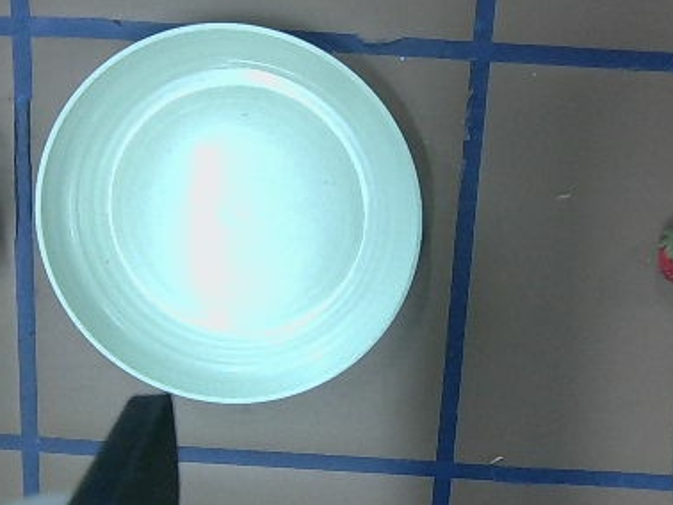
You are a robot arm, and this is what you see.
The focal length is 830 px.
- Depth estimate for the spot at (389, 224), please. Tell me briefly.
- The depth at the spot at (389, 224) is 43.2 centimeters.
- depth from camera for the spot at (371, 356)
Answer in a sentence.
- Looking through the camera, the spot at (371, 356) is about 46.7 centimeters away.
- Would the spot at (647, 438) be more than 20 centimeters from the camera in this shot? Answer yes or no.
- Yes
